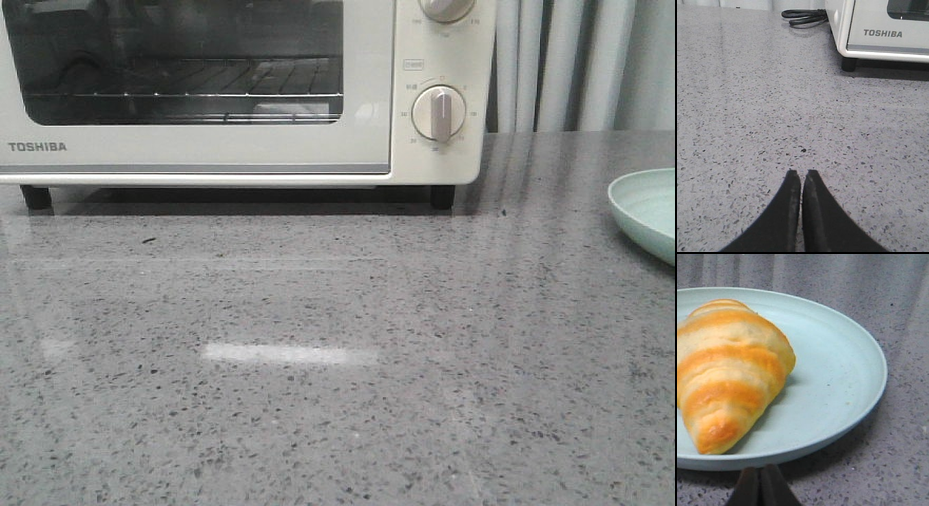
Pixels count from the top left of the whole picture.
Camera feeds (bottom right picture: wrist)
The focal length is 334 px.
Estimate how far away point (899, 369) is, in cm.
25.3
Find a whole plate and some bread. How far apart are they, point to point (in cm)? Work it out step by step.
Whole plate: at (837, 367), depth ≈ 24.3 cm
Bread: at (724, 370), depth ≈ 17.6 cm
Offset across the image ≈ 7.4 cm
Depth offset = 24.3 − 17.6 = 6.7 cm
Total distance = √(offset across the image² + depth offset²) = √(7.4² + 6.7²) = 10.0 cm
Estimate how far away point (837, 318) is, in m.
0.263
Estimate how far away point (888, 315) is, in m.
0.331
